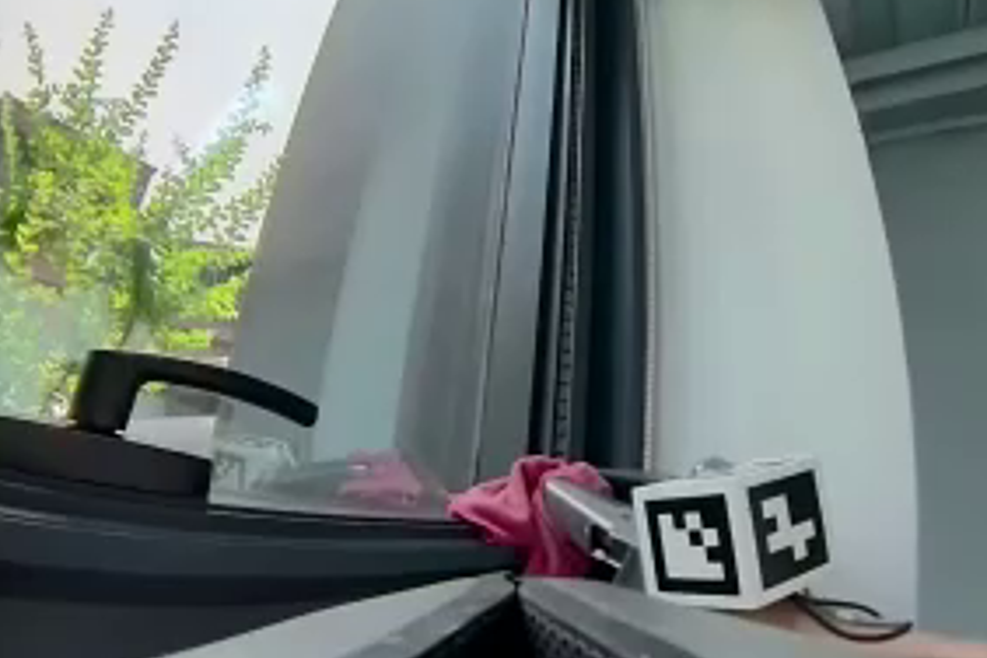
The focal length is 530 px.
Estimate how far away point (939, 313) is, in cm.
158.1
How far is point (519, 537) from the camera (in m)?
0.363
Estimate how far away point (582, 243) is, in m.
0.500
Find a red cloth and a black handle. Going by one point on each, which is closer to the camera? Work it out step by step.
Red cloth: pixel (502, 509), depth ~ 36.8 cm
Black handle: pixel (106, 393), depth ~ 19.9 cm
Comparison: 19.9 < 36.8
Closer to the camera: black handle
